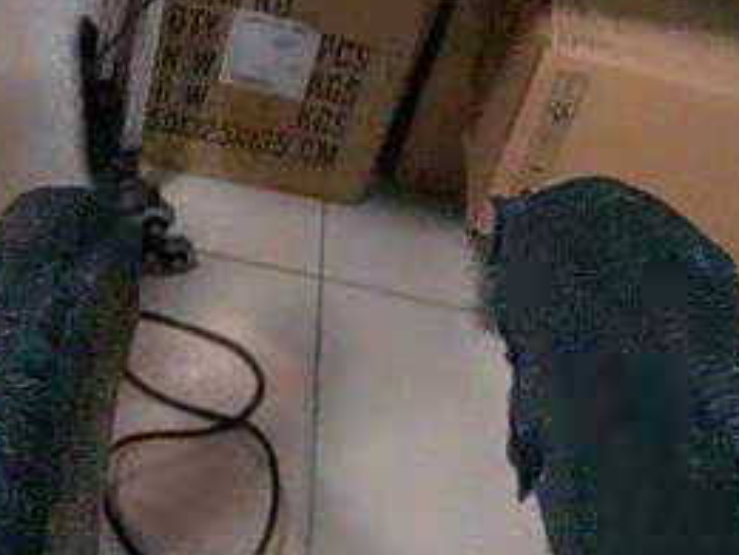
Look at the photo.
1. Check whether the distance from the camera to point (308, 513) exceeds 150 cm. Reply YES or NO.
NO
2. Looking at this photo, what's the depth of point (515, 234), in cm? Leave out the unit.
9.9
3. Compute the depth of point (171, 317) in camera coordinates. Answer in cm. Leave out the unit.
112.6
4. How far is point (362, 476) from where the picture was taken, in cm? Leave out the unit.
105.6
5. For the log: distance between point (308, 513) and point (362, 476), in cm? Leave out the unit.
6.6
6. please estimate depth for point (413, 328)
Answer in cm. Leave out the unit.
119.9
